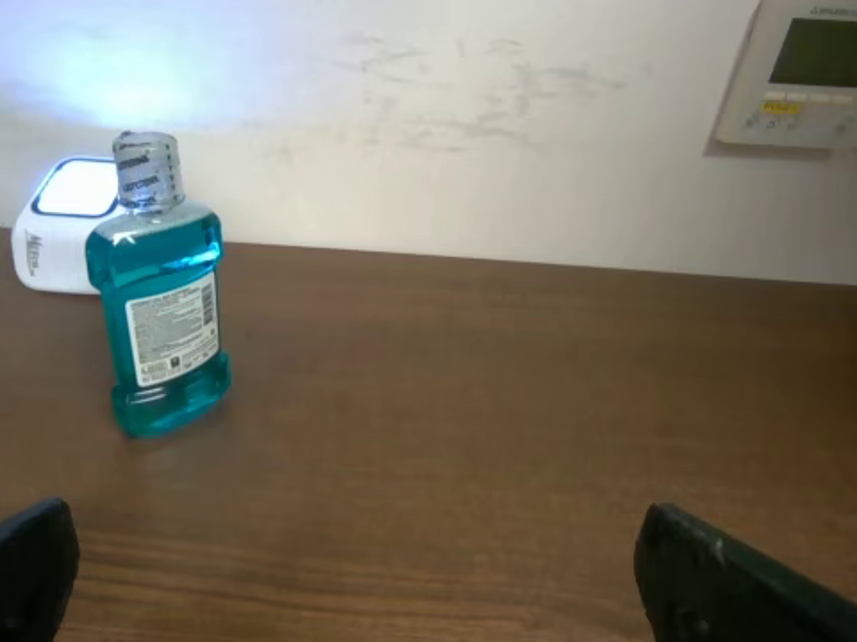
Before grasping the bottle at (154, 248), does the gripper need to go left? yes
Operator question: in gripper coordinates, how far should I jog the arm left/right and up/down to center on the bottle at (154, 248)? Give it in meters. You'd move 0.11 m left and 0.02 m down.
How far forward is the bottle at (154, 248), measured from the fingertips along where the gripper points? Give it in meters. About 0.22 m, forward only.
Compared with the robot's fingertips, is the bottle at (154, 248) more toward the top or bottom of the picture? The bottle at (154, 248) is nearer the top of the picture than the robot's fingertips.
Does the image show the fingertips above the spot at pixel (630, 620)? Yes.
